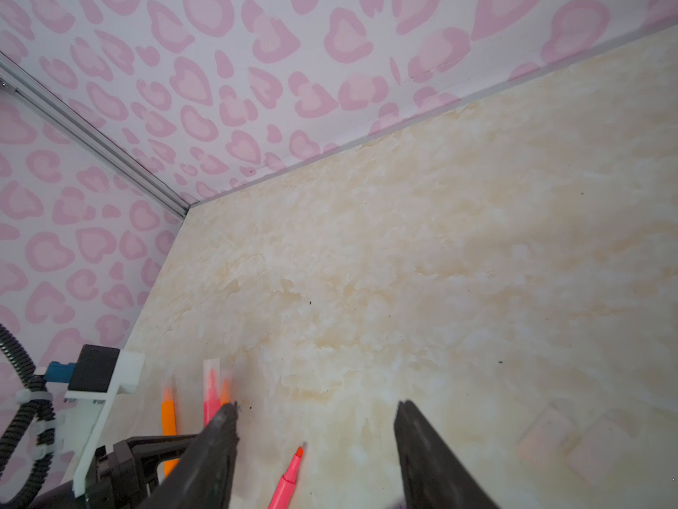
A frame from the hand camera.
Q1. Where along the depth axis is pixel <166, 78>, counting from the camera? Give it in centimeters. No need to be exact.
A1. It's roughly 45 cm from the lens.

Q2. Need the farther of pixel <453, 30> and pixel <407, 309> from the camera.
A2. I think pixel <453, 30>.

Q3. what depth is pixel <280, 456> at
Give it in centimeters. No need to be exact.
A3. I'd estimate 28 cm.

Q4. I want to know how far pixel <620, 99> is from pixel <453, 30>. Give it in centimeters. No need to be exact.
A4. 18 cm or so.

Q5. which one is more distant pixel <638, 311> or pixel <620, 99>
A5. Pixel <620, 99> is the farther one.

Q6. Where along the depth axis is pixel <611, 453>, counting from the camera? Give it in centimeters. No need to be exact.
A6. It's roughly 19 cm from the lens.

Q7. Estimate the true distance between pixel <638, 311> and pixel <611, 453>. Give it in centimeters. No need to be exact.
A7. It's about 9 cm.

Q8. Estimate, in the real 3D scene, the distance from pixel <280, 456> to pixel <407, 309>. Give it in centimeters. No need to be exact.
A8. 18 cm or so.

